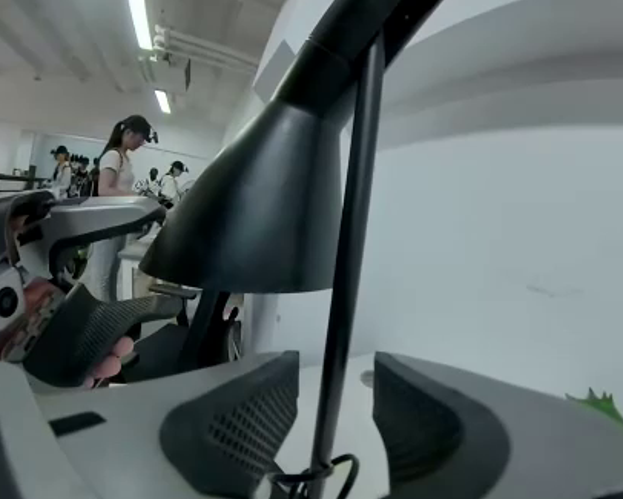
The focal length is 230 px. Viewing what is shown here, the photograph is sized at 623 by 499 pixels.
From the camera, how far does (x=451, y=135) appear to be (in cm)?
43.2

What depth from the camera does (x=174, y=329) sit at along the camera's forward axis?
1.01 meters

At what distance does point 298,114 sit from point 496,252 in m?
0.42

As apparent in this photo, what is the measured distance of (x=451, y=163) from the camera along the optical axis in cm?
43.2

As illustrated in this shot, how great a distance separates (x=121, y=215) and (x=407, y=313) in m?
0.57

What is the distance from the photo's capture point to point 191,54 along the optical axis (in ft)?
7.09

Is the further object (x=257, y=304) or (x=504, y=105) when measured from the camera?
(x=257, y=304)

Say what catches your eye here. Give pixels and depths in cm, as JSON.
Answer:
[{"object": "thin stem", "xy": [347, 294], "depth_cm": 9.8}]

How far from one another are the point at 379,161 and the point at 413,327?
0.46 meters

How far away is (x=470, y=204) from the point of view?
39.4cm

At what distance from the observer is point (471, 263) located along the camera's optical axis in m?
0.39

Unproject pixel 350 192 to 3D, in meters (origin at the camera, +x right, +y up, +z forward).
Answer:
(0.016, 0.023, 0.092)

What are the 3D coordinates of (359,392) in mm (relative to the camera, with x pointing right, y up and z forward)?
(93, -291, 425)

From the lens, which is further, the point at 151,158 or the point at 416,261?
the point at 151,158

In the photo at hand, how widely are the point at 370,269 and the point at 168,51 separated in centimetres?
343.4

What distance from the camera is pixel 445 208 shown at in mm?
444

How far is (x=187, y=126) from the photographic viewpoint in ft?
13.33

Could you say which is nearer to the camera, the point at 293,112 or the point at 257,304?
the point at 293,112
